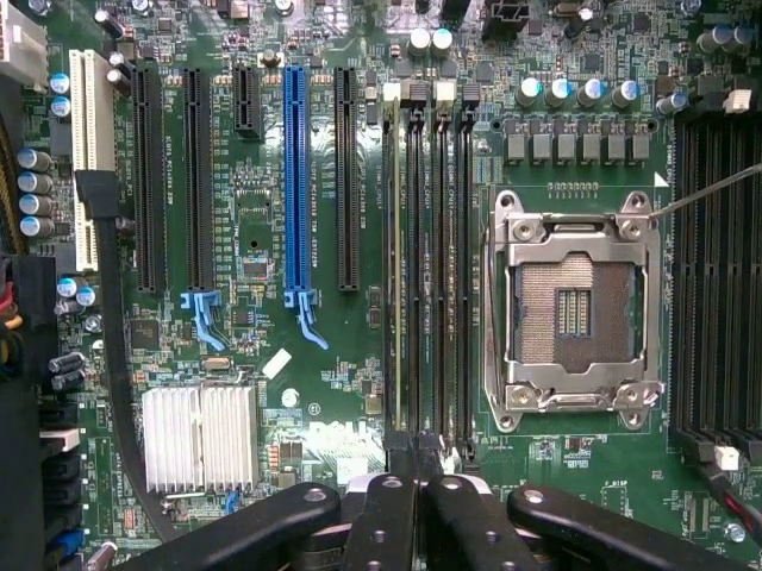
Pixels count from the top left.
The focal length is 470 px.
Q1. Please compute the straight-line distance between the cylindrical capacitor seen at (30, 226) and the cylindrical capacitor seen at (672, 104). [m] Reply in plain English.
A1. Roughly 0.267 m in a straight line.

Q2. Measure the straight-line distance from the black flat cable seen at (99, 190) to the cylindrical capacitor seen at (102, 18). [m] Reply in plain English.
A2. My estimate is 0.069 m.

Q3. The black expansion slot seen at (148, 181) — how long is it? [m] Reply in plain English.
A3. Approximately 0.091 m.

